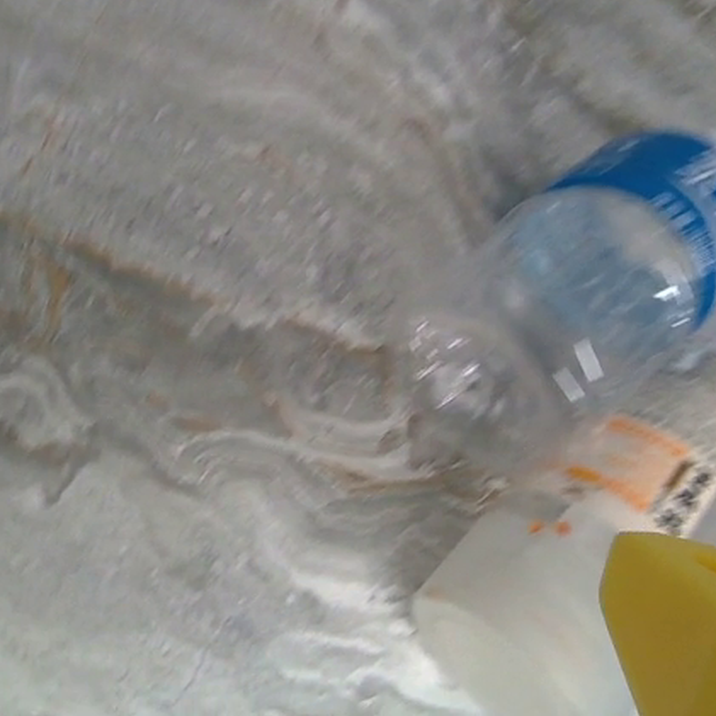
[request] Tool tip moves 70mm along its heading. Still short of the blue-labelled bottle afterwards?
[reply] Yep
[request] Is the tool tip left of the blue-labelled bottle?
[reply] Yep
